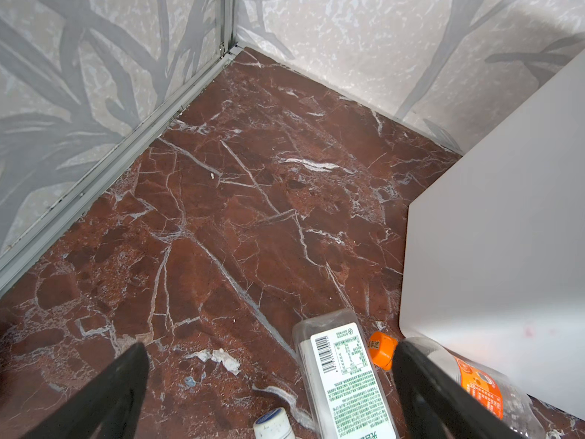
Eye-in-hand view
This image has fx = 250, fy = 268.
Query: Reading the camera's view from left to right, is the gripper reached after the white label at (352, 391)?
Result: no
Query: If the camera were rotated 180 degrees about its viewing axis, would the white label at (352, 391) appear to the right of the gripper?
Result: no
